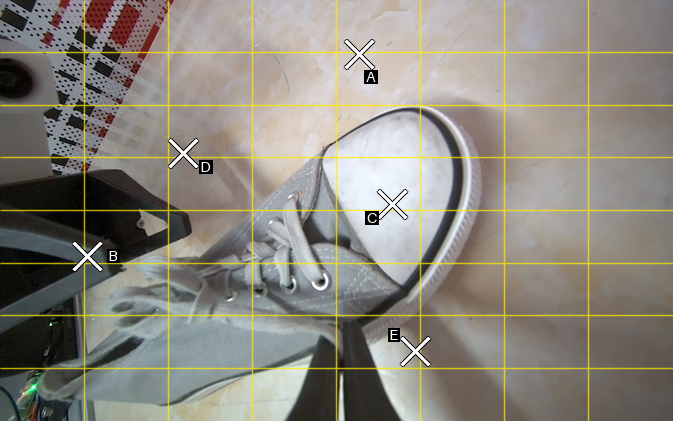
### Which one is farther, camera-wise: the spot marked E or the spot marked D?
The spot marked D is more distant.

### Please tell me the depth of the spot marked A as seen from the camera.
17.2 centimeters or so.

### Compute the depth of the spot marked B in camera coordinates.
Around 11.8 centimeters.

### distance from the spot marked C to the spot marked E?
It's about 7.1 centimeters.

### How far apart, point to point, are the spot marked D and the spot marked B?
Somewhere around 18.4 centimeters.

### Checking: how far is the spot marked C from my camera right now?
Roughly 9.4 centimeters from the viewpoint.

